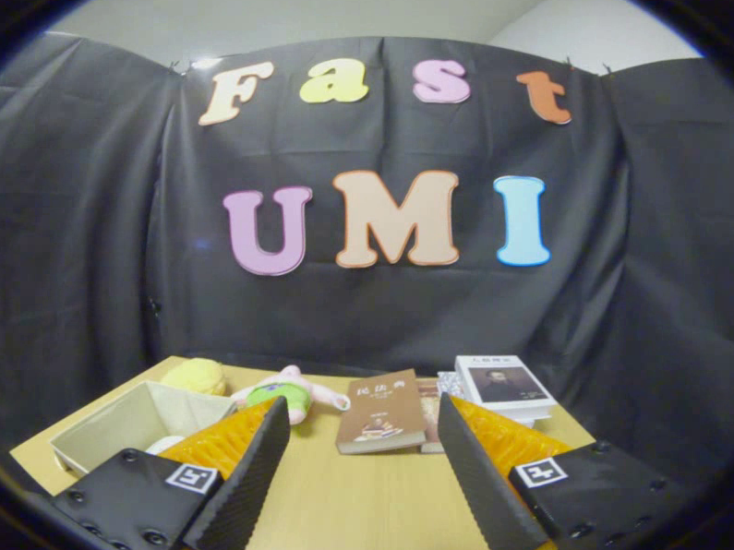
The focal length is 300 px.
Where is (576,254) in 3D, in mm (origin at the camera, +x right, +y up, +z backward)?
(650, 81, -778)

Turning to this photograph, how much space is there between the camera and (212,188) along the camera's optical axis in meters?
0.945

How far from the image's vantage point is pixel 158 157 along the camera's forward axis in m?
0.924

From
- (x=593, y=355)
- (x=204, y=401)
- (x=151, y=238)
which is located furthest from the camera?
(x=151, y=238)

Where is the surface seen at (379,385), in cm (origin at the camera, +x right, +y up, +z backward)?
(2.8, -29.3, -66.1)

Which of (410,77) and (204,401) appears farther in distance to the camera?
(410,77)

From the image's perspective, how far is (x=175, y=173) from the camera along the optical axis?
92.7 cm

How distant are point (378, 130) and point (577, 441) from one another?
43.38 inches

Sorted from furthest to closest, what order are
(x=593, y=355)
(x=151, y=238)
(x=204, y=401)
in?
(x=151, y=238) → (x=593, y=355) → (x=204, y=401)

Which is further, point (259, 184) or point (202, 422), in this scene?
point (259, 184)

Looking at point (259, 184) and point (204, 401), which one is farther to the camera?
point (259, 184)

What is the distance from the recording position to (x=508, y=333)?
33.25 inches

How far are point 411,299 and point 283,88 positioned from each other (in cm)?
99.5

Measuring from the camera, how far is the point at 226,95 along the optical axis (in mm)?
925

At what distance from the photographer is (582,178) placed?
773 mm

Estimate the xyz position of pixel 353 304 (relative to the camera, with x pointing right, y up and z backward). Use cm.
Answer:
(-4.3, -10.5, -92.6)

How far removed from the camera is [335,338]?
94.0cm

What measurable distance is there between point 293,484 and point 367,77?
51.19 inches

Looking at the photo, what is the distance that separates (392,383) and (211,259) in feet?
2.476

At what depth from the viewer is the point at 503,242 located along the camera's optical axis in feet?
2.781

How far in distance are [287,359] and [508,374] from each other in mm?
690

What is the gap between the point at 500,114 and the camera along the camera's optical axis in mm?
804
